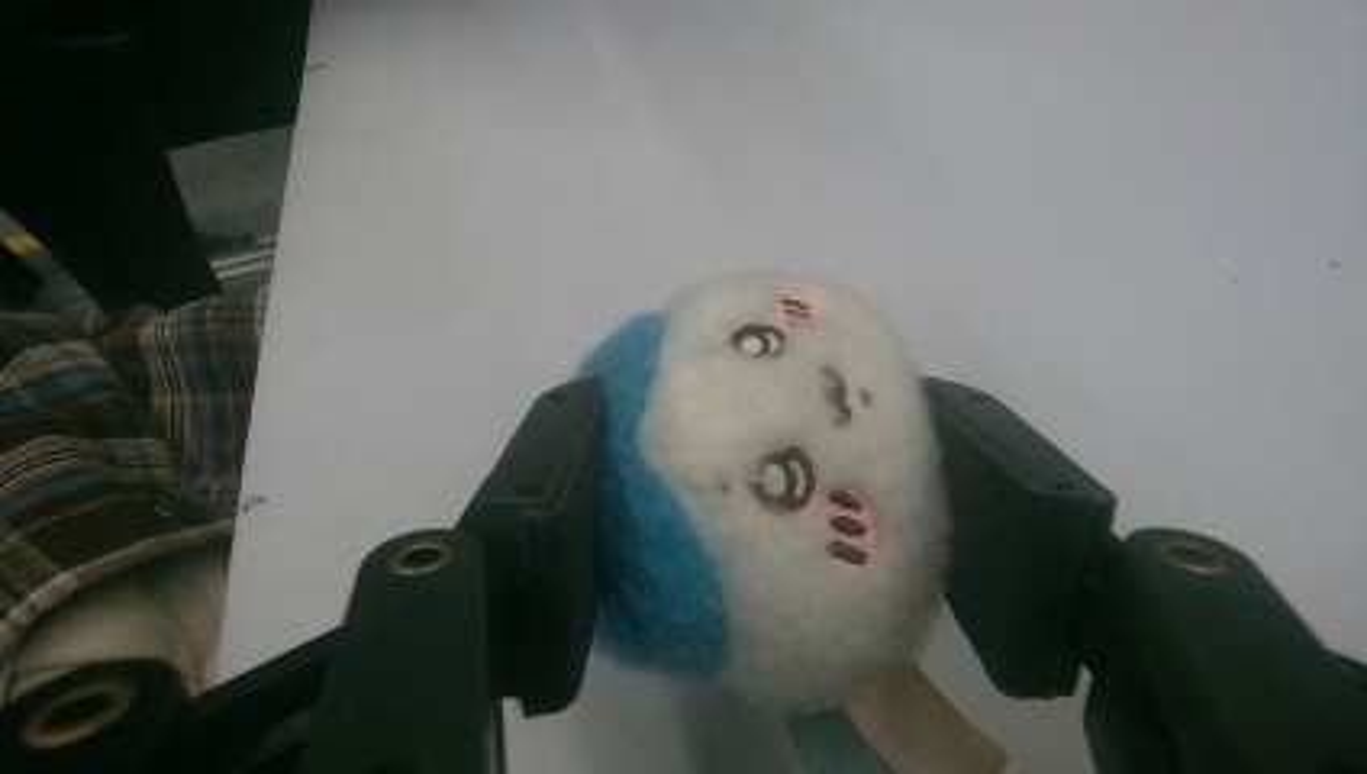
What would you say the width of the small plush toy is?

40mm

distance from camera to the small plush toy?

76mm

